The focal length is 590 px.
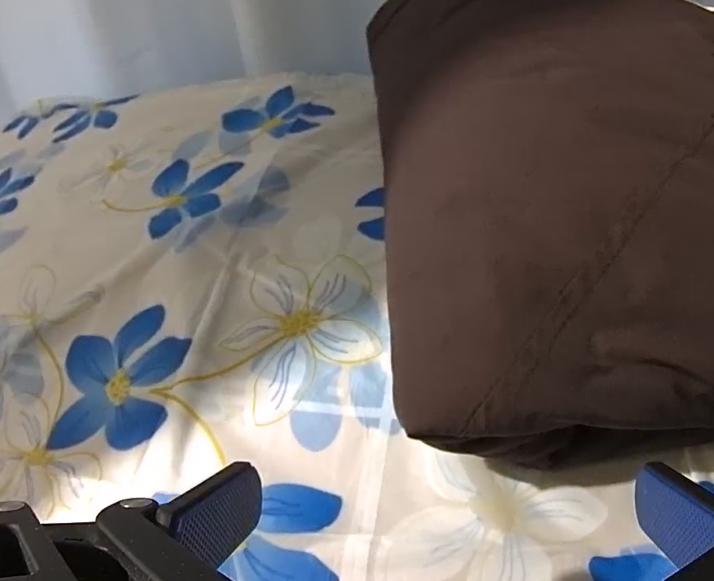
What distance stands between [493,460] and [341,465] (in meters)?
0.069

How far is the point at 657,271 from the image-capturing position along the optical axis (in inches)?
7.88

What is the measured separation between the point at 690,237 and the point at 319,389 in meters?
0.188

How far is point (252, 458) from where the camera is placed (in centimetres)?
27.0

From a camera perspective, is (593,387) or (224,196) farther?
(224,196)

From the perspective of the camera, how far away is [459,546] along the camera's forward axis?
0.225 m

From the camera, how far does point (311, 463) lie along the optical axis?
264mm

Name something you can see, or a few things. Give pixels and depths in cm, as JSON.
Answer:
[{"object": "flowered bedsheet", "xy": [116, 294], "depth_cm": 36.4}, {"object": "dark brown garment", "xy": [617, 216], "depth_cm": 21.4}]

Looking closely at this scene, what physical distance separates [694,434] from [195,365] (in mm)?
261

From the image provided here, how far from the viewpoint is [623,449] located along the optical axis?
9.55 inches

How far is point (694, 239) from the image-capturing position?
0.200 metres

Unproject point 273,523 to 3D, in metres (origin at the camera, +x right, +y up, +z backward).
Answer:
(-0.039, -0.102, -0.245)

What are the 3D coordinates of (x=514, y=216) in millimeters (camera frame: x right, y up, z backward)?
(63, 30, -230)

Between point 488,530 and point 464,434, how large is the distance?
0.187ft

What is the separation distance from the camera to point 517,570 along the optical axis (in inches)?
8.42

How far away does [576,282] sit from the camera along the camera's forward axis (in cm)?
20.8

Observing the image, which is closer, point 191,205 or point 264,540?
point 264,540

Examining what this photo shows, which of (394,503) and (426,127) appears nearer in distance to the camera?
(394,503)
